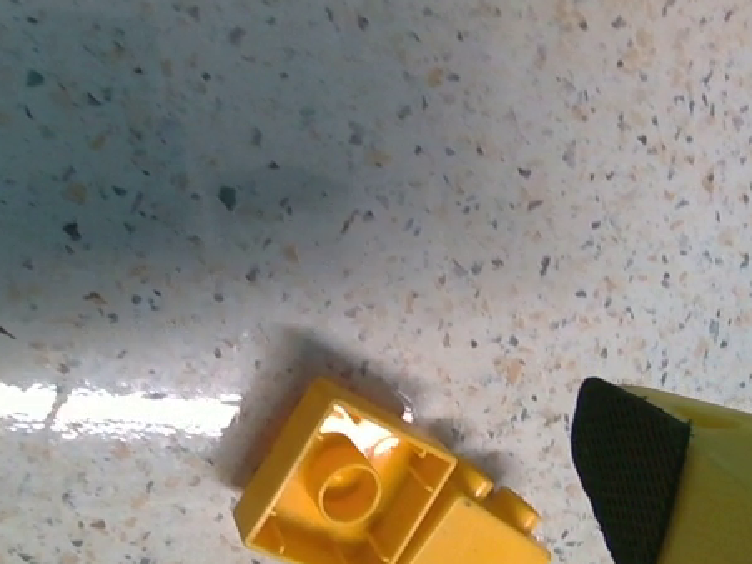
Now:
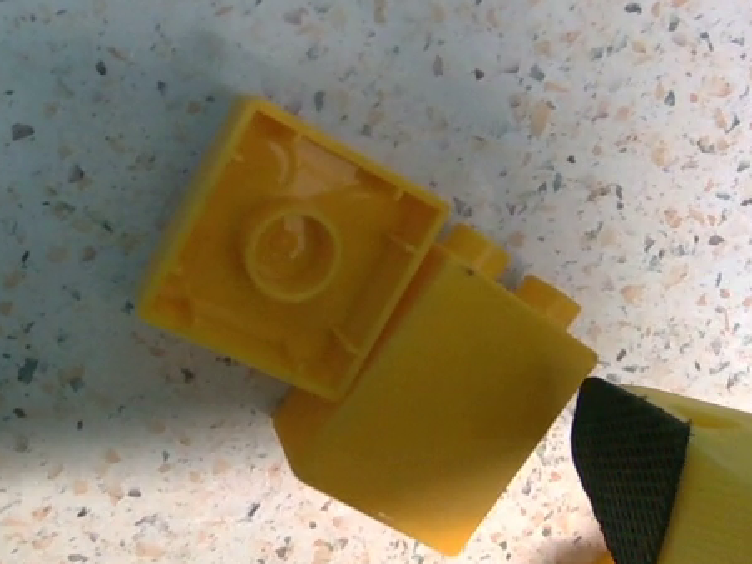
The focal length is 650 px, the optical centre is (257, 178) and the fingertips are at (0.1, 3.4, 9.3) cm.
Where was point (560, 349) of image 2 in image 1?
[525, 552]
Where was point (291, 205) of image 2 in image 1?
[351, 463]
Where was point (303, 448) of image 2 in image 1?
out of view
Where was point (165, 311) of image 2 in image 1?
[261, 543]
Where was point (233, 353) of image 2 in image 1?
out of view
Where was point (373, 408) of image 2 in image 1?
out of view
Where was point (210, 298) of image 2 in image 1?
[291, 530]
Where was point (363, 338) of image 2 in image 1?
[393, 551]
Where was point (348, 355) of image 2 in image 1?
[382, 563]
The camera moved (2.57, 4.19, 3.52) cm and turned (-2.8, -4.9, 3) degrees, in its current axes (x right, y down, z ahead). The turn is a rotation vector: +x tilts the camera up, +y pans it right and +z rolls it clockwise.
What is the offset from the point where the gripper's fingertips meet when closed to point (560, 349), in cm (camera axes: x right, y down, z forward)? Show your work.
Same point in image 1: (525, 552)
Lens distortion: small
With the camera's turn undone = (525, 552) rotated by (2.8, 4.9, -3) degrees = (603, 509)
Shift in y = 509 - 349 = 160 px
Pixels from centre = 509 - 178 = 331 px
Depth = (focal length · move down - pixels from centre · move ahead) / shift = (650 · 4.19 - 331 · 3.52) / 160 = (2723.5 - 1165.12) / 160 = 1558.38 / 160 = 9.7 cm
Right of the camera = (x - centre x) · depth / focal length = (560 - 257) · 9.7 / 650 = 4.5 cm
Down from the camera = (y - centre y) · depth / focal length = (349 - 178) · 9.7 / 650 = 2.6 cm
Offset = (right, down, depth) - fingertips = (4.5, 2.6, 9.7) - (0.1, 3.4, 9.3) = (4.4, -0.8, 0.4) cm
Would the fingertips close on that exact spot? maybe
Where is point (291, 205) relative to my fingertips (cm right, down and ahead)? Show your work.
Same point in image 1: (351, 463)
Lens distortion: small
With the camera's turn undone = (351, 463) rotated by (2.8, 4.9, -3) degrees = (420, 424)
Shift in y = 424 - 205 = 219 px
Pixels from centre = 424 - 178 = 246 px
Depth = (focal length · move down - pixels from centre · move ahead) / shift = (650 · 4.19 - 246 · 3.52) / 219 = (2723.5 - 865.92) / 219 = 1857.58 / 219 = 8.5 cm
Right of the camera = (x - centre x) · depth / focal length = (291 - 257) · 8.5 / 650 = 0.4 cm
Down from the camera = (y - centre y) · depth / focal length = (205 - 178) · 8.5 / 650 = 0.4 cm
Offset = (right, down, depth) - fingertips = (0.4, 0.4, 8.5) - (0.1, 3.4, 9.3) = (0.3, -3.0, -0.8) cm
Would the fingertips close on that exact spot? no
